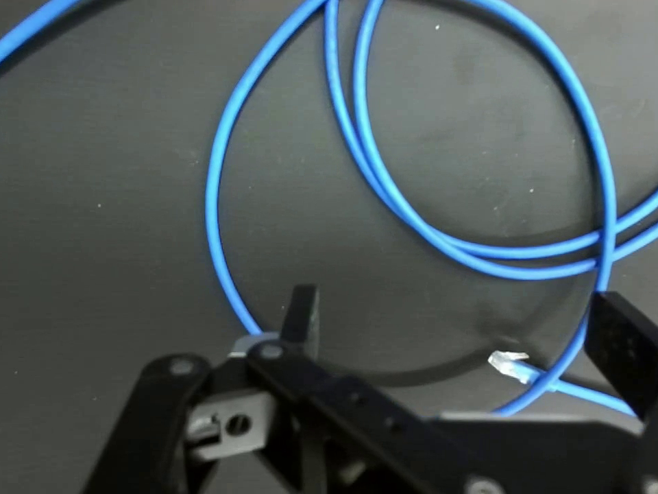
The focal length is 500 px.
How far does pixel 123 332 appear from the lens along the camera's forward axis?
276 mm

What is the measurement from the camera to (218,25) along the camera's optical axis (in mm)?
230

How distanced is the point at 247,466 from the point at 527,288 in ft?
0.61

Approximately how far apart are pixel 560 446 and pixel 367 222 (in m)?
0.17

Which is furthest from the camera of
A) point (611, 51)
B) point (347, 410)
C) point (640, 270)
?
point (640, 270)

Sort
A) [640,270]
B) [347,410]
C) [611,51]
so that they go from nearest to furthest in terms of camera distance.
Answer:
[347,410] → [611,51] → [640,270]

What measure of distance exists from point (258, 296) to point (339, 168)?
0.08 metres

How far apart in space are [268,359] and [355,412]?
3.1cm

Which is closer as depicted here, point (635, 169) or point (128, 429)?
point (128, 429)

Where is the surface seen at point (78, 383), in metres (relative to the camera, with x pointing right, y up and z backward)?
(-0.137, -0.075, -0.287)

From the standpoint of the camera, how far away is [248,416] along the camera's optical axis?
0.12 m

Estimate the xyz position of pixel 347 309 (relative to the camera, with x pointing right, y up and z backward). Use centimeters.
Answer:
(1.0, -3.3, -26.4)

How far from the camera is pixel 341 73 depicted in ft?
0.76

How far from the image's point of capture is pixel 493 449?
0.282 feet

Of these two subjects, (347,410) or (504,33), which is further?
(504,33)

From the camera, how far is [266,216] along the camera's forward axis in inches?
9.95

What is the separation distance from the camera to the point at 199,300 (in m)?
0.27

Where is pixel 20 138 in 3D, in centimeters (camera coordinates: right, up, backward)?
(-14.7, 5.2, -25.1)

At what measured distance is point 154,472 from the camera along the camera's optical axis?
0.266 ft

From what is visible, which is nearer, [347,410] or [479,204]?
[347,410]

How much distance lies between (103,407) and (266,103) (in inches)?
7.54

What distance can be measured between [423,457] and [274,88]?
196 mm

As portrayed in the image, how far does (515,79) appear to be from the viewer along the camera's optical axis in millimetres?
227
